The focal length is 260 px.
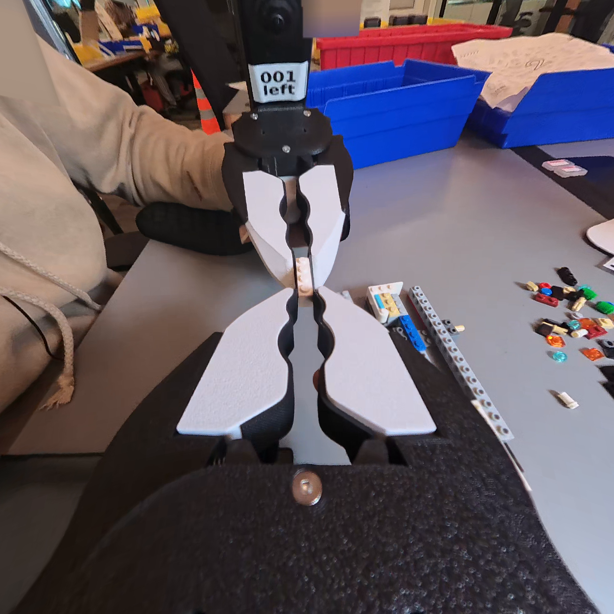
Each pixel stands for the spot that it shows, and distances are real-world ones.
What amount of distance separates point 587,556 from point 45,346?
0.36 meters

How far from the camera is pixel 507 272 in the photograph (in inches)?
10.14

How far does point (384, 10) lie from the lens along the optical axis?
3.356ft

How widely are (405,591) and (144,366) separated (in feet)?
0.73

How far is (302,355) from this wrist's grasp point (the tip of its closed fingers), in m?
0.08

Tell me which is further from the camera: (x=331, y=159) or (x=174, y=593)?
(x=331, y=159)

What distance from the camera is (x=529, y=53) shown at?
0.49m

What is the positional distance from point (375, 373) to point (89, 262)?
296 mm

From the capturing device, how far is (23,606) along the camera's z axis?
4.0cm

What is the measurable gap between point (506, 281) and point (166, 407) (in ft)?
0.98

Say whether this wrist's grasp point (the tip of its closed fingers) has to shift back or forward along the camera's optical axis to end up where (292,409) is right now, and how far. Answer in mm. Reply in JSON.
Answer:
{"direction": "back", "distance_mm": 69}

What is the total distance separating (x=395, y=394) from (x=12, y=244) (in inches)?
10.99

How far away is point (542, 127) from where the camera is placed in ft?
1.41

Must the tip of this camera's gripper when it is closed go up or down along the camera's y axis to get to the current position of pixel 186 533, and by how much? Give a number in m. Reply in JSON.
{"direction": "down", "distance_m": 0.047}

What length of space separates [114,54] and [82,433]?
4.39 metres

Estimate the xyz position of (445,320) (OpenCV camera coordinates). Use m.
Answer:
(0.111, 0.011, 0.206)

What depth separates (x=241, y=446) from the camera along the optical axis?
2.33 inches

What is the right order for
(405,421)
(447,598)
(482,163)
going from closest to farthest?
(447,598) < (405,421) < (482,163)

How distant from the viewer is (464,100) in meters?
0.41

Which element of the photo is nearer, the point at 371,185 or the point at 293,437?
the point at 293,437

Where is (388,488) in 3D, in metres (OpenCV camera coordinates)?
(0.016, 0.035, 0.049)

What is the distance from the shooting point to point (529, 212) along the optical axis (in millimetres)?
324

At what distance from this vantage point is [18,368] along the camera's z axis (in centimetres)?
18.3

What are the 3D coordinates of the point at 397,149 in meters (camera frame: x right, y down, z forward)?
(0.151, -0.263, 0.431)

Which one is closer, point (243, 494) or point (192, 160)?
point (243, 494)

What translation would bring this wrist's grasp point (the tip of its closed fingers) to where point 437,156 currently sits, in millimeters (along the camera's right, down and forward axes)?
(228, -255, 305)

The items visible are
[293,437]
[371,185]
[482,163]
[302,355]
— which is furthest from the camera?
[482,163]
